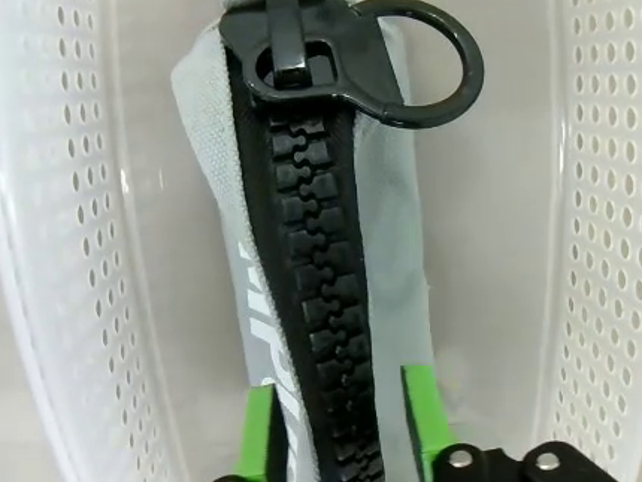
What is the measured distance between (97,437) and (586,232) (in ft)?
0.685

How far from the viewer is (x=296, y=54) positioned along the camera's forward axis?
11.2 cm

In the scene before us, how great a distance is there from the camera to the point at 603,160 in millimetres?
187

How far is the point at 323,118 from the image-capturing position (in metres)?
0.116

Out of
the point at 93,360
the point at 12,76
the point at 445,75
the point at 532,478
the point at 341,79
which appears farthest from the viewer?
the point at 445,75

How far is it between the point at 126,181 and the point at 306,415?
136mm

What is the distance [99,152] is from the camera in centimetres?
19.7

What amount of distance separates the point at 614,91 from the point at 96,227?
0.654ft

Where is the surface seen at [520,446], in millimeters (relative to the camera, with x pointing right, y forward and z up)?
(103, 255, -107)

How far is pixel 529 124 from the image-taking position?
21.3 centimetres

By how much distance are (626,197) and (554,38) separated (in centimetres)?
7.5

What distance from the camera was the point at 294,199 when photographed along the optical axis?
0.378 feet

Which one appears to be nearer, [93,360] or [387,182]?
[387,182]

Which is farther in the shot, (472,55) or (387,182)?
(387,182)

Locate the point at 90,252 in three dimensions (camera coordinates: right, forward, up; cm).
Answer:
(-8.5, 18.9, -0.4)

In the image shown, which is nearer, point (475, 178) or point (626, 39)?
point (626, 39)

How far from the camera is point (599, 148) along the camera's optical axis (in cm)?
18.9

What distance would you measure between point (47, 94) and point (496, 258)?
18.9 cm

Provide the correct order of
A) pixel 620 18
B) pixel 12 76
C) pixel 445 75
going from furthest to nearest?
1. pixel 445 75
2. pixel 620 18
3. pixel 12 76

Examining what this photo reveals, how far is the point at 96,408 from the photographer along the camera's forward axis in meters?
0.184

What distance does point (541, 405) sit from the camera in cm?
24.7

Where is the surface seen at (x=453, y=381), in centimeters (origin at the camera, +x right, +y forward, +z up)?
(6.2, 24.3, -6.6)

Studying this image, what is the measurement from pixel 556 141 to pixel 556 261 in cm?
5.4
